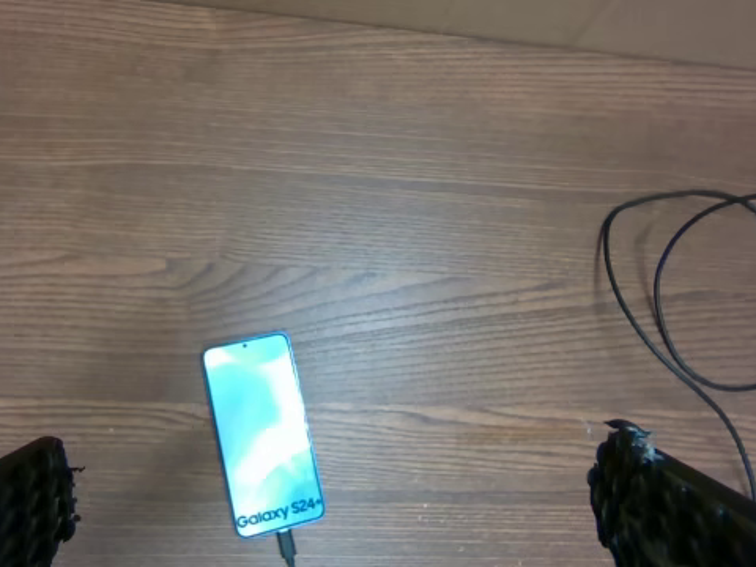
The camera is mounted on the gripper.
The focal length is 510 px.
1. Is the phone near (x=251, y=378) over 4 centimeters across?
yes
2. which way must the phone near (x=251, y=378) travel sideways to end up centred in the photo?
right
